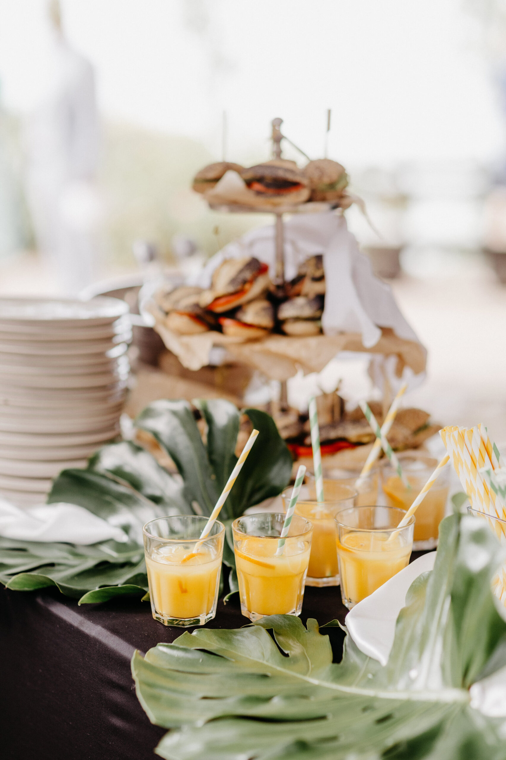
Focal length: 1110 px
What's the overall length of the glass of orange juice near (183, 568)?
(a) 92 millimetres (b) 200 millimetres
a
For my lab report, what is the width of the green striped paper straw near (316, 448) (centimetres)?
0.6 centimetres
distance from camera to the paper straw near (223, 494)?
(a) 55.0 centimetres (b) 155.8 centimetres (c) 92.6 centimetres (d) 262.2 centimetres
c
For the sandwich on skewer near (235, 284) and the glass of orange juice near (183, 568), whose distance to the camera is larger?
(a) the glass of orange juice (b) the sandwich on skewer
b
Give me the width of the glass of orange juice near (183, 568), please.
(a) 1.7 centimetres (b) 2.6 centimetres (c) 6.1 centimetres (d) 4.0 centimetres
c
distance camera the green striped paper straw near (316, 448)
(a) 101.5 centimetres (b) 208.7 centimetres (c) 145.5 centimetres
a
